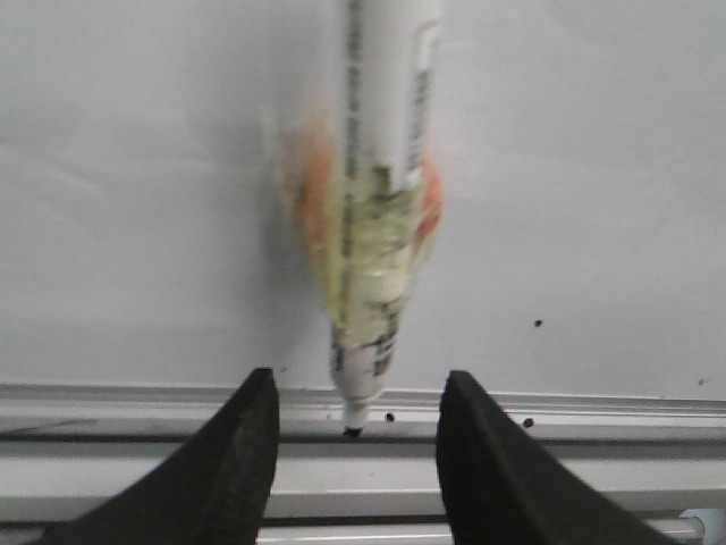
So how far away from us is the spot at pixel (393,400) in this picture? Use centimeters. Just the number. 18.8
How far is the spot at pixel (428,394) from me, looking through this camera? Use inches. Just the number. 7.4
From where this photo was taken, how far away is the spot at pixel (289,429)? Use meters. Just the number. 0.179
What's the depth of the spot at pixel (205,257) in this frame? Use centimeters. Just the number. 13.6
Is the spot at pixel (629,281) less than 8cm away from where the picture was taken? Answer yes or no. no
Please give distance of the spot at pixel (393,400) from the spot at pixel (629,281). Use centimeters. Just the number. 8.2
